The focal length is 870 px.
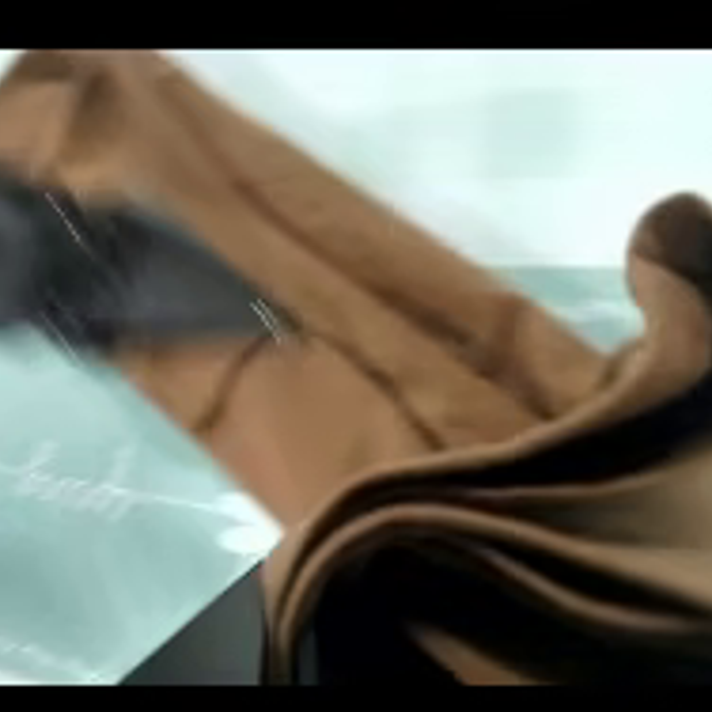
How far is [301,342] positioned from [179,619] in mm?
175

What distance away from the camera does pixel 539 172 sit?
40.5 centimetres

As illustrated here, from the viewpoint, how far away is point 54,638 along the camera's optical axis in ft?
1.709

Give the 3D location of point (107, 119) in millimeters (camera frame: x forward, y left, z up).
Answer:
(516, 147, 141)

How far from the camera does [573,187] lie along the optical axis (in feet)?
1.303

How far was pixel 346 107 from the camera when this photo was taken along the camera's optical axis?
1.490 feet

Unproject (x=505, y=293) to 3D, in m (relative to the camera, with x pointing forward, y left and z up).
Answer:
(0.407, -0.068, 0.028)

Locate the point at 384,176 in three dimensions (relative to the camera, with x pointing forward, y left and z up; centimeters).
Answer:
(44.0, -1.4, 8.9)

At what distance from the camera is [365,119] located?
44.8 centimetres

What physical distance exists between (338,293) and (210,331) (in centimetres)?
8.1

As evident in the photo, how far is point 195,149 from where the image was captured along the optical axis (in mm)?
490

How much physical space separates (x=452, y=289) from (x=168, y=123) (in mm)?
200

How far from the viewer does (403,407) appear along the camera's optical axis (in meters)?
0.424

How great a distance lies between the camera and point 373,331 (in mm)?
438

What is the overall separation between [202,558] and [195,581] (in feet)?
0.047

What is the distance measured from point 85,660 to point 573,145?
1.300 ft

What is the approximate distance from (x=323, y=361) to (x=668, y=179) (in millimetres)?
177

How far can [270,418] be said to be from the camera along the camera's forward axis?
1.496 ft
